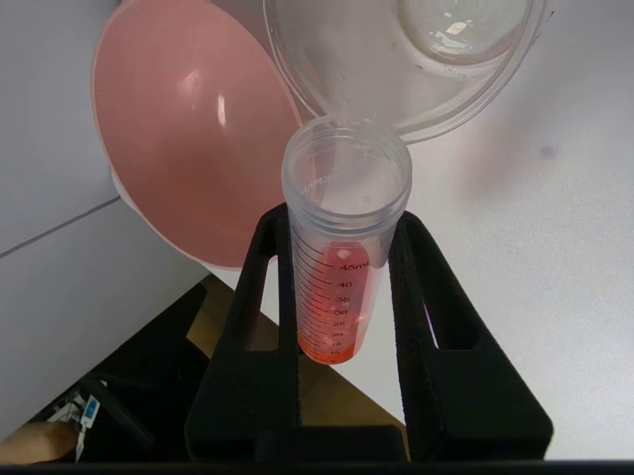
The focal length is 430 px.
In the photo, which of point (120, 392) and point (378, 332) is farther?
point (120, 392)

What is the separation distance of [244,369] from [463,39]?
0.193 meters

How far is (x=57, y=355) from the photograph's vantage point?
520 millimetres

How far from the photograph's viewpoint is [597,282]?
23.0 centimetres

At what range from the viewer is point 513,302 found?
261 mm

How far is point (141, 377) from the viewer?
94.0 centimetres

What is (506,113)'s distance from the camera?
0.212 meters

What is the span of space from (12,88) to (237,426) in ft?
0.977

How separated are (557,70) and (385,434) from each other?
19.5 centimetres

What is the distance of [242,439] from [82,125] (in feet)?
1.124

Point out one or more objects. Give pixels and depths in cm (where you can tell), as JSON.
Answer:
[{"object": "beaker", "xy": [348, 73]}, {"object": "tube", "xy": [341, 264], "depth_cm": 11.3}]

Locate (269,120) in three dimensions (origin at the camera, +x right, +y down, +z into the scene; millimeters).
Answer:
(-31, -76, 275)

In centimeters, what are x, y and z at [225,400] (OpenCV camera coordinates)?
(-1.5, 2.7, 7.0)

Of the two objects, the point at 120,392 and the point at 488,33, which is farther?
the point at 120,392

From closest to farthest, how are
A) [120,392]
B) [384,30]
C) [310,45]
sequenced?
[384,30]
[310,45]
[120,392]

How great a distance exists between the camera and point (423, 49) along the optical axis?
0.698 feet

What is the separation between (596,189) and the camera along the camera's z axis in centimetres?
20.9

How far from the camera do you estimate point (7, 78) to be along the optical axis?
0.849 feet
